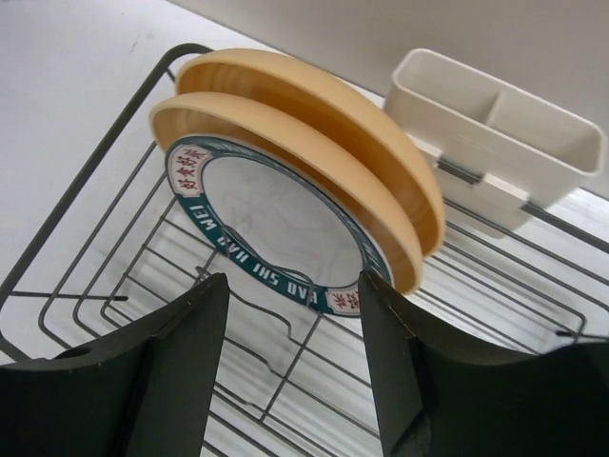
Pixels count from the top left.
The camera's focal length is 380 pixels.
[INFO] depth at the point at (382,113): 176 millimeters
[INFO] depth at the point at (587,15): 210 millimeters
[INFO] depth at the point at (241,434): 321 millimeters
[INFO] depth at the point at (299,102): 180 millimeters
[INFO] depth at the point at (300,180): 201 millimeters
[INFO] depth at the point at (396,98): 228 millimeters
